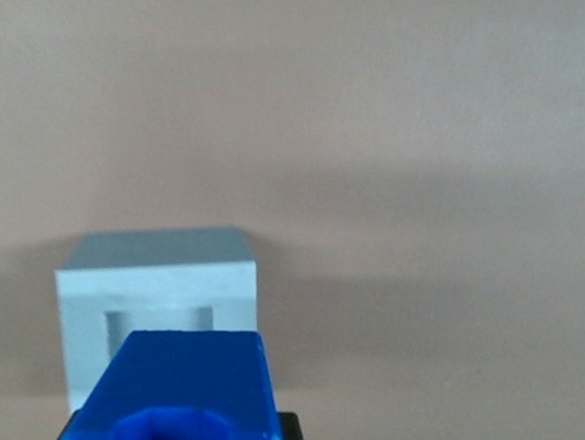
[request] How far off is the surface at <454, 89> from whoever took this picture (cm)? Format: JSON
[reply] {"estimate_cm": 35.1}
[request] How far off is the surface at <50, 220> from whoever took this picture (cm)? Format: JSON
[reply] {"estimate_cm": 31.2}
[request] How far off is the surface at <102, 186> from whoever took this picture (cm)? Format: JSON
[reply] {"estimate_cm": 31.5}
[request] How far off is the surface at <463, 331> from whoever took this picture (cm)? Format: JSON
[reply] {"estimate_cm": 38.4}
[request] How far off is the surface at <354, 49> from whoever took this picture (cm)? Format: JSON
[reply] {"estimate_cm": 33.3}
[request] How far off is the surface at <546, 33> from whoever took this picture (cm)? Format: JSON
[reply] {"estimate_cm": 35.7}
